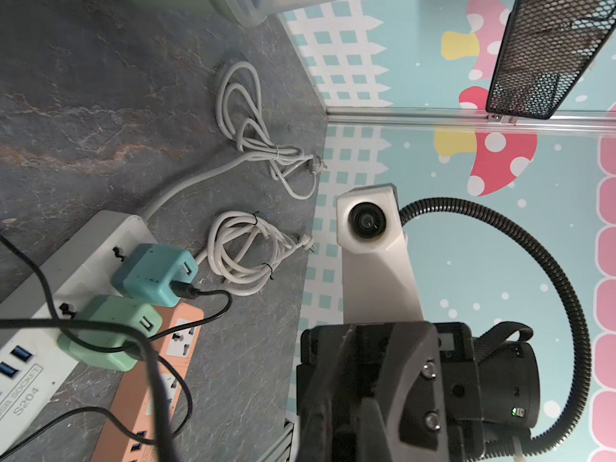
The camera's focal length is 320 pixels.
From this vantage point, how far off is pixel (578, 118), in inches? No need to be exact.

Estimated at 26in.

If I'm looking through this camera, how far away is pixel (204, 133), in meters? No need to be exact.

Depth: 0.40m.

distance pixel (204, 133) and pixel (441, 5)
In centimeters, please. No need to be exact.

It comes to 42cm.

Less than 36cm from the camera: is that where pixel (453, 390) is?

yes

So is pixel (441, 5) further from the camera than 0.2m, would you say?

yes

